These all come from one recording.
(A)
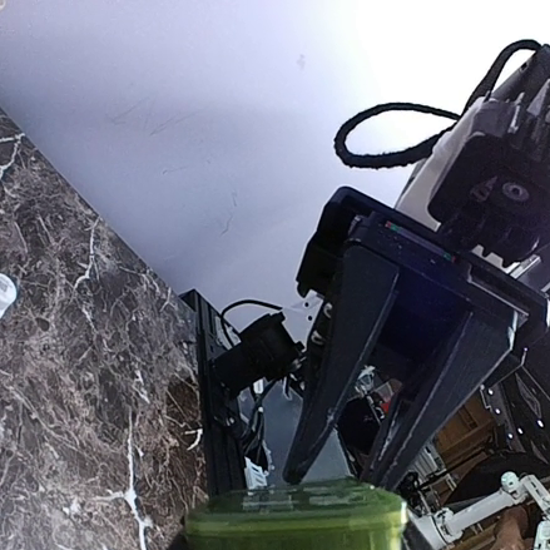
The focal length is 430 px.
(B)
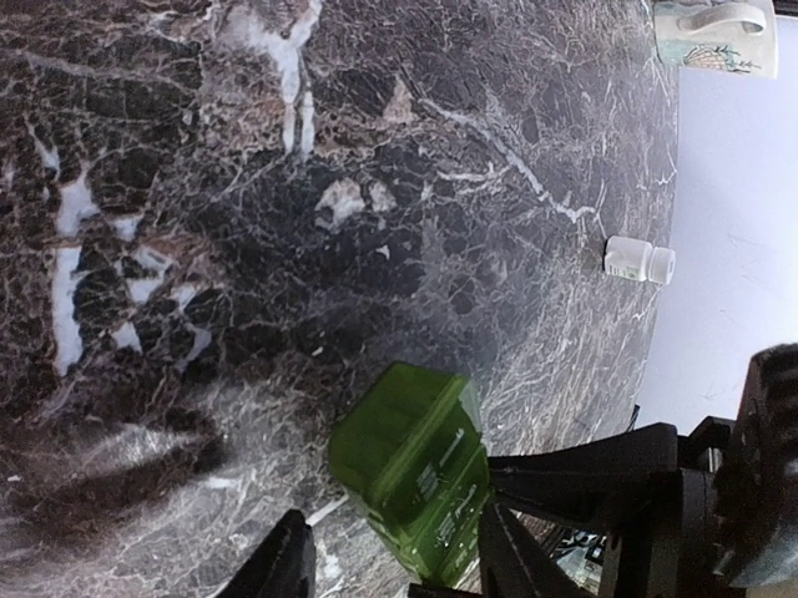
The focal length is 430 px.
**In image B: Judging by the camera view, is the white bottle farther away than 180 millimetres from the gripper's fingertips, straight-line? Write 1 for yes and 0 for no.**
1

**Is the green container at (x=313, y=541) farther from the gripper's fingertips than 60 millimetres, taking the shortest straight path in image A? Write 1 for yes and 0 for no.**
0

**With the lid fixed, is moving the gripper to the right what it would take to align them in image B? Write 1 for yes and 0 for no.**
1

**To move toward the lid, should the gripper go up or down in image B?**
Up

